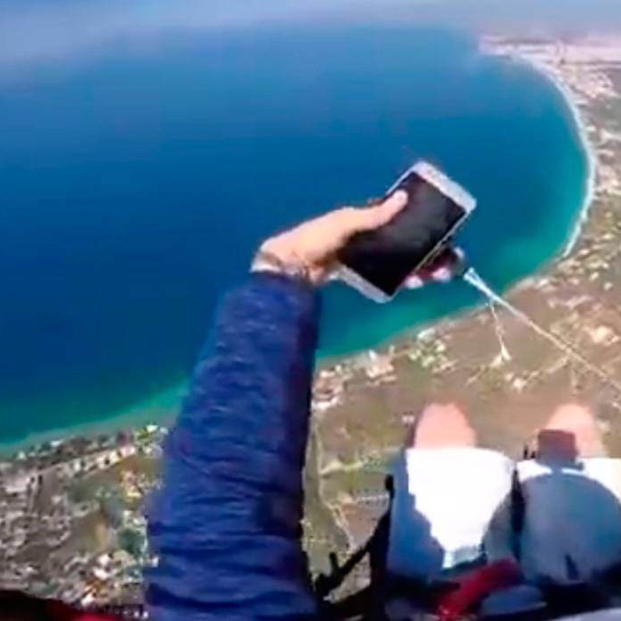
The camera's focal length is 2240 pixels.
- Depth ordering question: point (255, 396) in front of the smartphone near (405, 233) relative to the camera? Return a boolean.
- True
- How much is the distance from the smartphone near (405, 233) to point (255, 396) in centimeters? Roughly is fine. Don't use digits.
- Thirty-eight centimetres
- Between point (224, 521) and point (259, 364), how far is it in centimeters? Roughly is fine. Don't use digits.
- Thirteen centimetres
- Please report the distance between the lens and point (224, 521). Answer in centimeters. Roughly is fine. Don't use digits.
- One hundred sixty-seven centimetres
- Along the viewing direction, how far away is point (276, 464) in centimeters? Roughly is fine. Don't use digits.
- One hundred seventy centimetres
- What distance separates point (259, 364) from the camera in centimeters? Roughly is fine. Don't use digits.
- One hundred seventy-two centimetres
